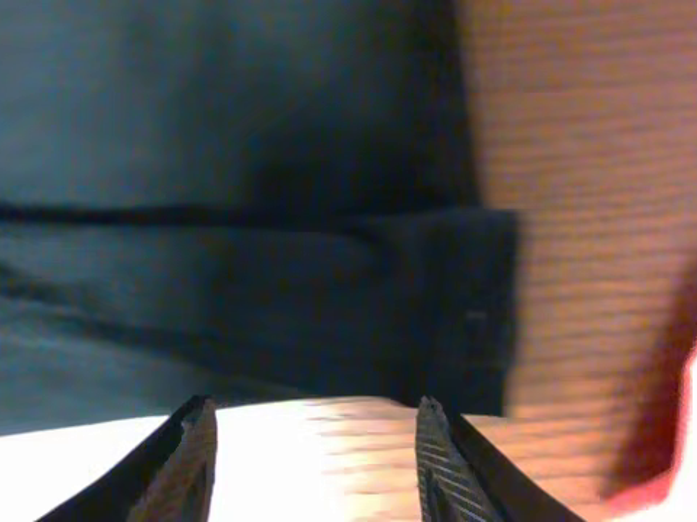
Is the black cloth near (x=173, y=222) positioned less than 3 inches from the arm's fingertips?
=> Yes
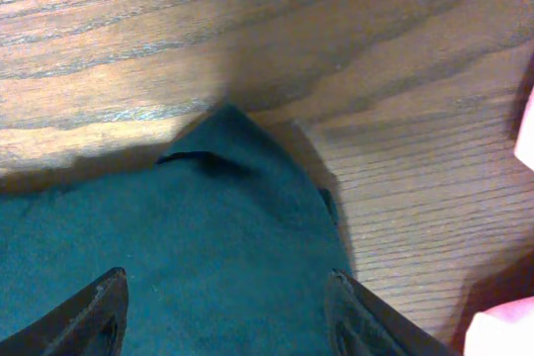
Is the pink garment near (x=507, y=329) positioned less than 9.4 inches from the arm's fingertips?
=> Yes
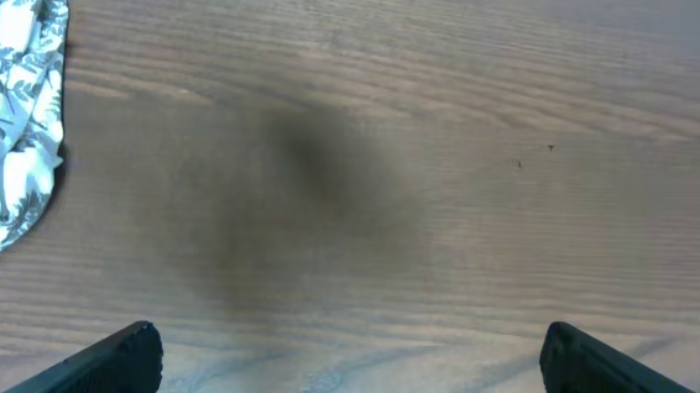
Is the patterned garment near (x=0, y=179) positioned less than 5 inches from the arm's fingertips?
=> No
